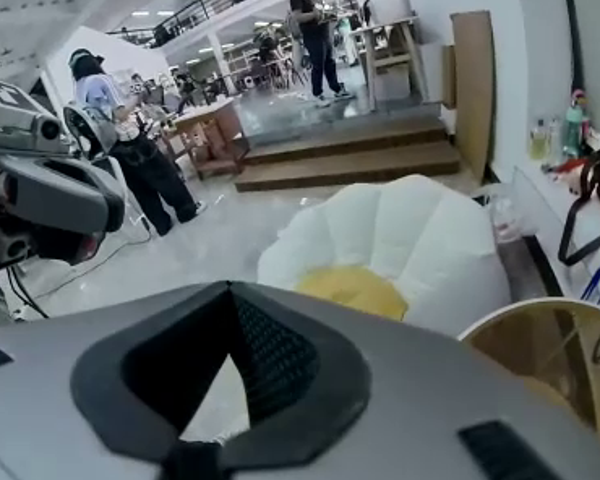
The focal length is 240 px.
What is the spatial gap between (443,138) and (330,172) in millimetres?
999

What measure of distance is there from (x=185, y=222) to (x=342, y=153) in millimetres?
1507

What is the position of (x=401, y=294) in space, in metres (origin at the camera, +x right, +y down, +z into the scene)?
(0.362, 0.201, 0.916)

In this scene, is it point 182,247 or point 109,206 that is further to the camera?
point 182,247

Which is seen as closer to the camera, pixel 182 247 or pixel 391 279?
pixel 391 279

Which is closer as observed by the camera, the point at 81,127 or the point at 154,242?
the point at 81,127

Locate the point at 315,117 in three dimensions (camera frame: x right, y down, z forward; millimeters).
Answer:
(219, -1320, 2503)

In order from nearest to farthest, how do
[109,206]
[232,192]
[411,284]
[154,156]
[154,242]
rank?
[109,206] < [411,284] < [154,156] < [154,242] < [232,192]

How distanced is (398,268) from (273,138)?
6.620 feet

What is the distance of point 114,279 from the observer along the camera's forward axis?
62.69 inches

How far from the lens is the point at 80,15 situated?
1411mm

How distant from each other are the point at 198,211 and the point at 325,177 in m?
1.148

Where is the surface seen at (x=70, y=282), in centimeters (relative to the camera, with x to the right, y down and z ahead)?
(-194.9, 53.7, 163.7)

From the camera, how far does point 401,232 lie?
93.2cm

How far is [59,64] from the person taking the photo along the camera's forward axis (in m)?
2.041

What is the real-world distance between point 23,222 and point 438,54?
256.4 centimetres

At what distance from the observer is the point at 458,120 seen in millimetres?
1682

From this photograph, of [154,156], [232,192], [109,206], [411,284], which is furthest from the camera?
[232,192]

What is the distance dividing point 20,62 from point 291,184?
16.505ft

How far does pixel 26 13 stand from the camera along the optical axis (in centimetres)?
83.0

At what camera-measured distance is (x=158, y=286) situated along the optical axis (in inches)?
58.32

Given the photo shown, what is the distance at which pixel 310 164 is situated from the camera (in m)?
2.073

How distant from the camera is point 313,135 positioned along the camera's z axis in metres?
2.272
